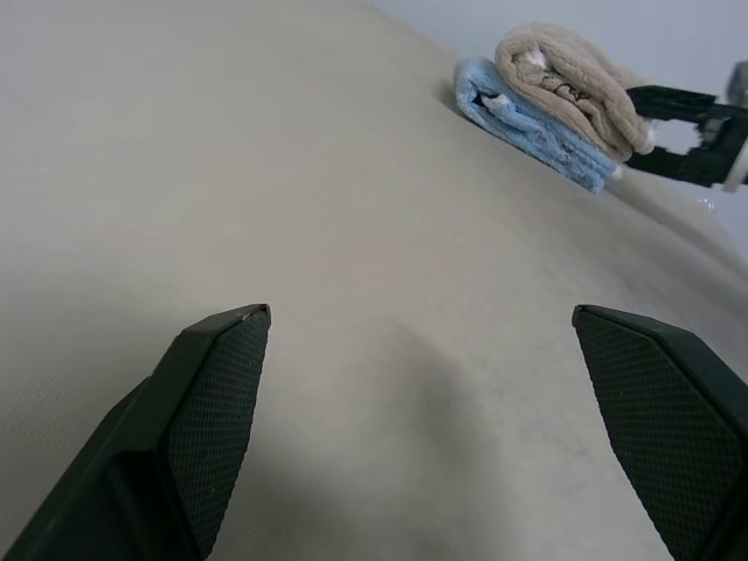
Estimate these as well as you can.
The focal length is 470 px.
Any idea how wide the beige towel near (573, 82) is (inches)?
2.3 in.

What is the true length of the beige towel near (573, 82), not its size in pixels (inches)?
5.1 in.

what is distance of the beige towel near (573, 82) to the camera
Answer in inches.
13.2 in.

Tell me the distance from the viewpoint to the light-blue towel near (486, 98). Answer in inches.
14.9 in.

